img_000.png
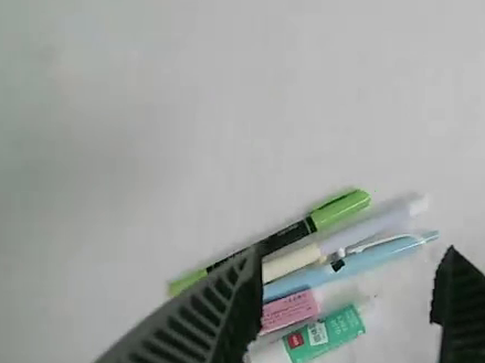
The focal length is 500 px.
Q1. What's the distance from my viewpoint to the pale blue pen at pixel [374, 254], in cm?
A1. 31.5 centimeters

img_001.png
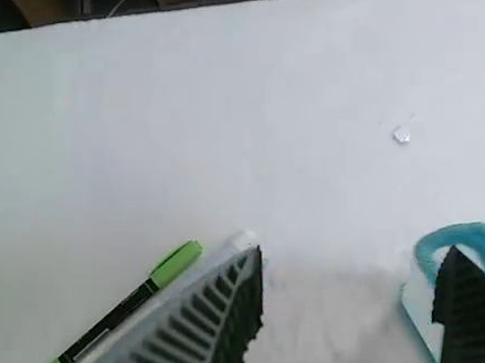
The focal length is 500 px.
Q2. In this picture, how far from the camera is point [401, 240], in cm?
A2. 37.4 centimeters

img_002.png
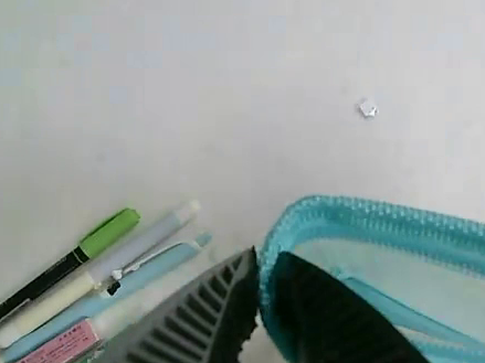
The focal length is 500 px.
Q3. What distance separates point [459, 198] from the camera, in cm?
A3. 36.2 centimeters

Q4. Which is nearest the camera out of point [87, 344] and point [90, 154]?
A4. point [87, 344]

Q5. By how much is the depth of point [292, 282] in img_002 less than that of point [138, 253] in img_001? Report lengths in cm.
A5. 26.3 centimeters

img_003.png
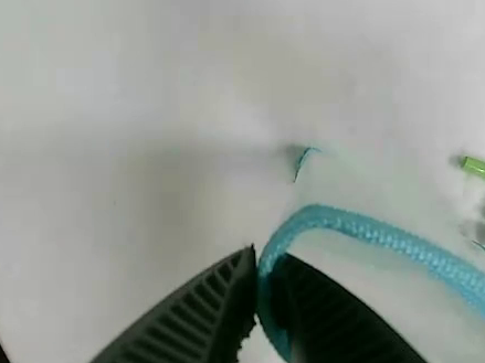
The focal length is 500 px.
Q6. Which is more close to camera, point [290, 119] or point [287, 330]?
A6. point [287, 330]

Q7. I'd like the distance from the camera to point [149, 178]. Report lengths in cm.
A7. 31.0 centimeters

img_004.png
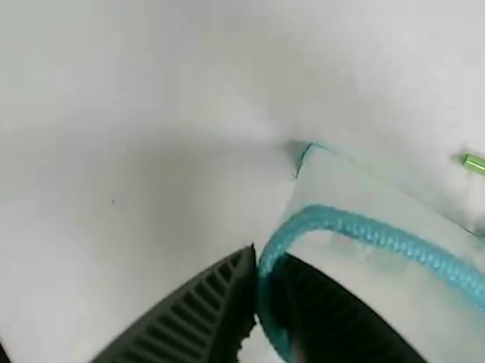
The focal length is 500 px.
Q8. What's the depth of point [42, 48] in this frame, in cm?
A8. 32.0 centimeters

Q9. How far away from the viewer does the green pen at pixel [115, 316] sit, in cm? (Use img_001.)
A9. 35.8 centimeters

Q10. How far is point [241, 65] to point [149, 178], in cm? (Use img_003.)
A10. 9.1 centimeters

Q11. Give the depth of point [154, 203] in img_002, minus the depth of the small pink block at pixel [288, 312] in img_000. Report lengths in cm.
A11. 5.9 centimeters

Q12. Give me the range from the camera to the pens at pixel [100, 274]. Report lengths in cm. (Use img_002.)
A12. 33.9 centimeters

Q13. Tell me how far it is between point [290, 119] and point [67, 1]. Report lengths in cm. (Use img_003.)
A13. 16.0 centimeters

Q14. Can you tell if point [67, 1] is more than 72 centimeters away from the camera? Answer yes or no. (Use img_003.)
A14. no

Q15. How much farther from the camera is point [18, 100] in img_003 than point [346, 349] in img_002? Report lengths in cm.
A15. 22.1 centimeters

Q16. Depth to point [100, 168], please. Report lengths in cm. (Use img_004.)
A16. 31.1 centimeters

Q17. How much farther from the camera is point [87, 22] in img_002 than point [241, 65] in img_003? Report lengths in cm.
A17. 9.3 centimeters

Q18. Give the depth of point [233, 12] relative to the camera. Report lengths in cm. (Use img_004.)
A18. 31.9 centimeters

